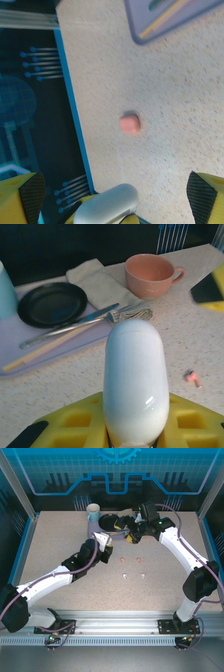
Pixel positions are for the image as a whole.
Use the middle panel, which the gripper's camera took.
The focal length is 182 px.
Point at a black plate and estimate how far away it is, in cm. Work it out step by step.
Location: (52, 303)
Edges: (17, 313), (86, 295)
Size in pixels = √((86 − 17)² + (313 − 295)²) = 71 px
True size ≈ 14.9 cm
Distance from the camera = focal length × true size ÷ size in pixels = 182 × 14.9 ÷ 71 = 38.2 cm
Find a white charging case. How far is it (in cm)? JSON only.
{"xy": [133, 378], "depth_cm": 5.6}
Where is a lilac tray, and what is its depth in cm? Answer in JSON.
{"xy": [1, 350], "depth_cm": 34.3}
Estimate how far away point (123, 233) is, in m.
0.51
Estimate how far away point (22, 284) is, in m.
0.47
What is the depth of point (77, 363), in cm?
34.2
